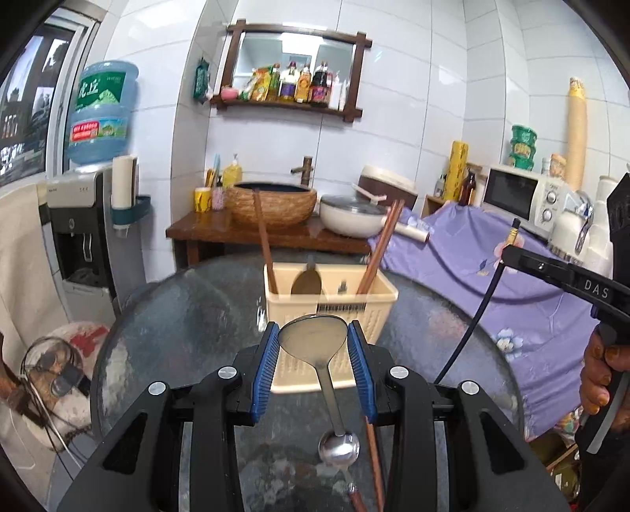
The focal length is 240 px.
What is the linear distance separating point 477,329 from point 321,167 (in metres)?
1.053

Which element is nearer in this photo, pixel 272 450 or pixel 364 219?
pixel 272 450

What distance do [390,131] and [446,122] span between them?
0.408 metres

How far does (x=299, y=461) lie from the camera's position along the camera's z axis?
20.1 cm

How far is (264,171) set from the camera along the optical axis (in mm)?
1174

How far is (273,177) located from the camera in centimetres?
119.2

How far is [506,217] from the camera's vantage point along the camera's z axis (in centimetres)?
80.7

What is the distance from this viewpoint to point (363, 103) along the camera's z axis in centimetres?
106.8

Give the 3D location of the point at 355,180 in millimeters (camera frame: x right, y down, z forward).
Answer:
(222, -462, 1248)

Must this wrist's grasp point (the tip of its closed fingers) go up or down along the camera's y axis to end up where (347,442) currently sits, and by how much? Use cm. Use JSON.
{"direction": "down", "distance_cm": 15.8}

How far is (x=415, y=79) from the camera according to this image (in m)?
1.005

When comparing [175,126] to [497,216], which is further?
[497,216]

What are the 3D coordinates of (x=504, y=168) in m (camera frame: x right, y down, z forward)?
(0.873, -0.444, 0.794)

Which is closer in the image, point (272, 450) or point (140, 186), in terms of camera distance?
point (272, 450)

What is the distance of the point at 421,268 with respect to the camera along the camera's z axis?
84.6 cm

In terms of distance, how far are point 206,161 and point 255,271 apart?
0.874 m

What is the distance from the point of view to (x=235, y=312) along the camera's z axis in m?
0.433

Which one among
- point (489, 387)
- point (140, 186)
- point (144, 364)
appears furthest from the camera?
point (140, 186)

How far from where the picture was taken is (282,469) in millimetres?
188

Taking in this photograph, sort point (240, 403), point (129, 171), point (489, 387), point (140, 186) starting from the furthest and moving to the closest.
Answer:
1. point (140, 186)
2. point (129, 171)
3. point (489, 387)
4. point (240, 403)

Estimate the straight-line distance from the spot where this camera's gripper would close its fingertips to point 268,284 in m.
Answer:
0.123

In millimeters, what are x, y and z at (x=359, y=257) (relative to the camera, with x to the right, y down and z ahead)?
(176, -29, 942)

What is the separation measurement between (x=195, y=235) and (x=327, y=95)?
86.9cm

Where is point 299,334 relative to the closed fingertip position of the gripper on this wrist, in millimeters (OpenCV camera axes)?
(-8, 3, -3)

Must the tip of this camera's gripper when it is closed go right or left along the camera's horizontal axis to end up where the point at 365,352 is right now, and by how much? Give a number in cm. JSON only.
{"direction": "right", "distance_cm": 1.9}

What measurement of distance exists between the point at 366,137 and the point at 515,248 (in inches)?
47.86

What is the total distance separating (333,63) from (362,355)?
1.406 metres
